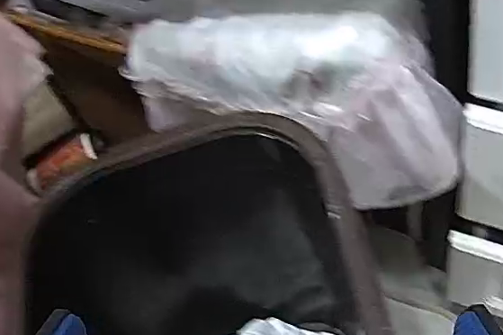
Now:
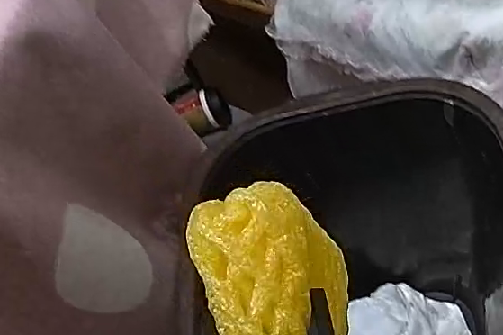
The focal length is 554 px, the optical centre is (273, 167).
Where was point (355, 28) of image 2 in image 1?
[201, 63]
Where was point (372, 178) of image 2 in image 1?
[210, 219]
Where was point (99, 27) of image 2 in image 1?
out of view
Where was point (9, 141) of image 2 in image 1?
out of view
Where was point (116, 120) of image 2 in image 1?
out of view
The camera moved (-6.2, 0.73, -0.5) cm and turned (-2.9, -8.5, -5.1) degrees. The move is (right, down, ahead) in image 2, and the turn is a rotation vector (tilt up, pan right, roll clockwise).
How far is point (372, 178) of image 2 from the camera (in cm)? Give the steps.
In image 1: (210, 219)
Lens distortion: small
With the camera's turn undone = (210, 219) rotated by (2.9, 8.5, 5.1) degrees = (289, 188)
Shift in x = 289 - 372 = -83 px
Pixels from centre = 289 - 273 = 16 px
Depth = (focal length × move right - pixels from centre × move ahead) / shift = (554 × (-6.2) - 16 × (-0.5)) / (-83) = (-3434.8 - (-8)) / (-83) = -3426.8 / (-83) = 41.3 cm
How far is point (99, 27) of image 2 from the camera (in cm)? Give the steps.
In image 1: out of view, so can't triangulate
Estimated depth ≈ 27.3 cm
